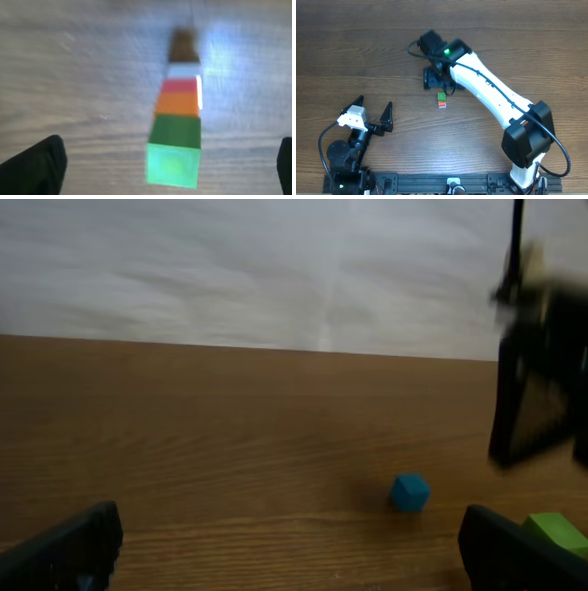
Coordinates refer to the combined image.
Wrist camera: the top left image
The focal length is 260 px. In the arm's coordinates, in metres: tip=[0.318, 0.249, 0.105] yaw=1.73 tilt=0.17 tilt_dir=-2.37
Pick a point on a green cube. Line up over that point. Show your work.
Green cube: pixel (174, 163)
Spot straight below the gripper: (188, 54)
Offset right in the image ≈ 0.000 m
Offset up in the image ≈ -0.025 m
Image right, in the arm's axes = (cos(yaw), sin(yaw)) = (cos(1.73), sin(1.73)) = (-0.159, 0.987)
Image up, in the arm's axes = (-sin(yaw), cos(yaw)) = (-0.987, -0.159)
Move = offset right · image right + offset up · image up = 0.000 · (-0.159, 0.987) + (-0.025) · (-0.987, -0.159) = (0.025, 0.004) m
Target = tip + move = (0.318, 0.249) + (0.025, 0.004) = (0.343, 0.253) m
Length of the move = √(0.025² + 0.004²) = 0.025 m
Lined up already (within 0.02 m)? 0.025 ≥ 0.02, so no
